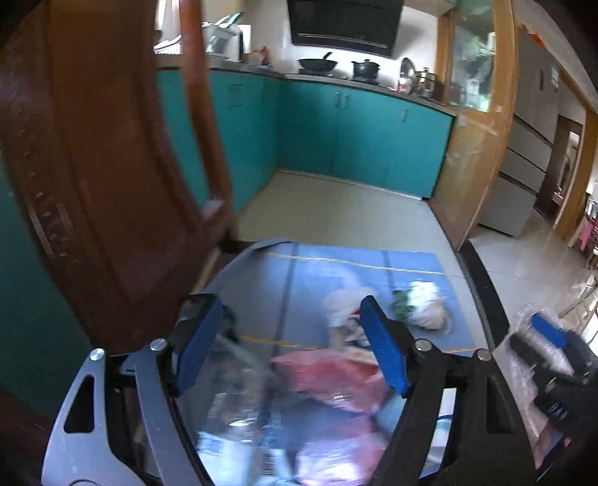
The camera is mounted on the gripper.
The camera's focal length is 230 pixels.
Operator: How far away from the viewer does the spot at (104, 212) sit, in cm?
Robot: Depth: 13 centimeters.
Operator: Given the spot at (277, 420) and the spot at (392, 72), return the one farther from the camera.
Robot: The spot at (392, 72), by depth.
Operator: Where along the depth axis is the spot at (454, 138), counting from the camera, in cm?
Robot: The spot at (454, 138) sits about 120 centimeters away.
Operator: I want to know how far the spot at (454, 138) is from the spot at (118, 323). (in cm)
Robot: Close to 186 centimeters.
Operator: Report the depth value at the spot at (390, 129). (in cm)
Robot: Roughly 137 centimeters.
